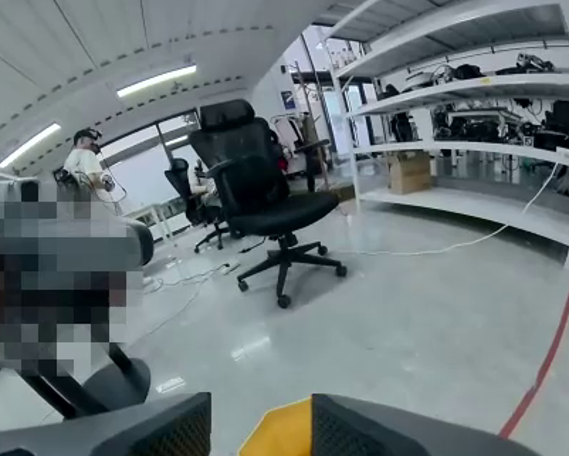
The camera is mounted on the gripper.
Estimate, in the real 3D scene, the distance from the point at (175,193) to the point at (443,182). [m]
5.022 meters or so.

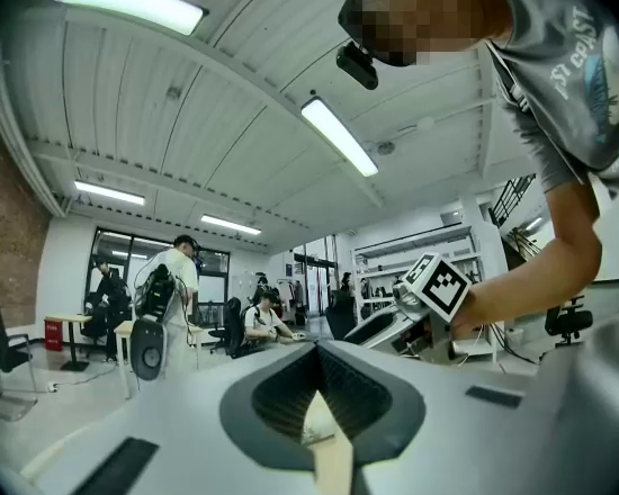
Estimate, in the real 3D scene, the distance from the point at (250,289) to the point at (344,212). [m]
3.106 meters or so.

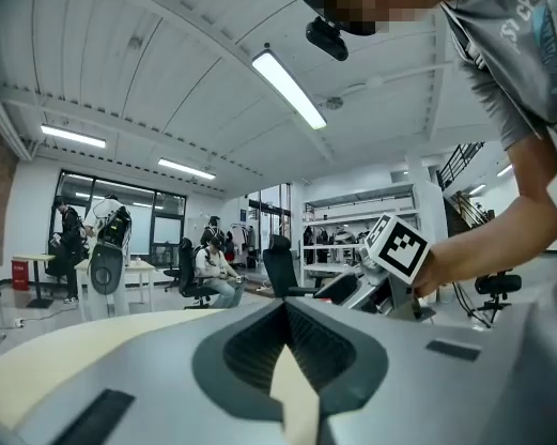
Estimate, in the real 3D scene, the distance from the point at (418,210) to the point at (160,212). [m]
5.833 meters or so.

